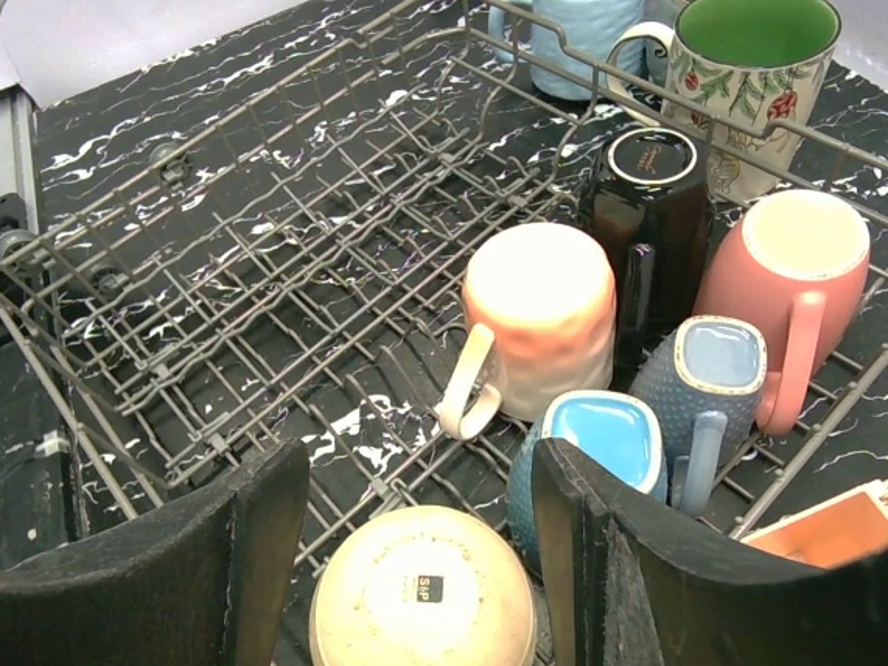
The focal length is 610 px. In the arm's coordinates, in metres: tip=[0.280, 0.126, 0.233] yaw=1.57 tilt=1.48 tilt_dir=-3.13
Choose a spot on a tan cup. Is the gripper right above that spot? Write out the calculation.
Tan cup: pixel (423, 610)
Going straight down, the gripper lands at: (471, 582)
Offset right in the image ≈ -0.019 m
Offset up in the image ≈ -0.010 m
Image right, in the arm's axes = (cos(yaw), sin(yaw)) = (cos(1.57), sin(1.57)) = (0.001, 1.000)
Image up, in the arm's axes = (-sin(yaw), cos(yaw)) = (-1.000, 0.001)
Move = offset right × image right + offset up × image up = -0.019 × (0.001, 1.000) + (-0.010) × (-1.000, 0.001) = (0.010, -0.019) m
Target = tip + move = (0.280, 0.126) + (0.010, -0.019) = (0.290, 0.107) m
Distance to move = √(0.010² + (-0.019)²) = 0.021 m
Lined up (within 0.02 m)? 0.021 ≥ 0.02, so no
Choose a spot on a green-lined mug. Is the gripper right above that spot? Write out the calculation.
Green-lined mug: pixel (769, 50)
Going straight down, the gripper lands at: (471, 582)
Offset right in the image ≈ 0.224 m
Offset up in the image ≈ 0.358 m
Image right, in the arm's axes = (cos(yaw), sin(yaw)) = (cos(1.57), sin(1.57)) = (0.001, 1.000)
Image up, in the arm's axes = (-sin(yaw), cos(yaw)) = (-1.000, 0.001)
Move = offset right × image right + offset up × image up = 0.224 × (0.001, 1.000) + 0.358 × (-1.000, 0.001) = (-0.358, 0.224) m
Target = tip + move = (0.280, 0.126) + (-0.358, 0.224) = (-0.078, 0.350) m
Distance to move = √((-0.358)² + 0.224²) = 0.422 m
Lined up (within 0.02 m)? 0.422 ≥ 0.02, so no
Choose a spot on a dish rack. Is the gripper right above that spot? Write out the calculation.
Dish rack: pixel (257, 294)
Going straight down, the gripper lands at: (471, 582)
Offset right in the image ≈ -0.172 m
Offset up in the image ≈ 0.262 m
Image right, in the arm's axes = (cos(yaw), sin(yaw)) = (cos(1.57), sin(1.57)) = (0.001, 1.000)
Image up, in the arm's axes = (-sin(yaw), cos(yaw)) = (-1.000, 0.001)
Move = offset right × image right + offset up × image up = -0.172 × (0.001, 1.000) + 0.262 × (-1.000, 0.001) = (-0.262, -0.172) m
Target = tip + move = (0.280, 0.126) + (-0.262, -0.172) = (0.018, -0.046) m
Distance to move = √((-0.262)² + (-0.172)²) = 0.313 m
Lined up (within 0.02 m)? 0.313 ≥ 0.02, so no
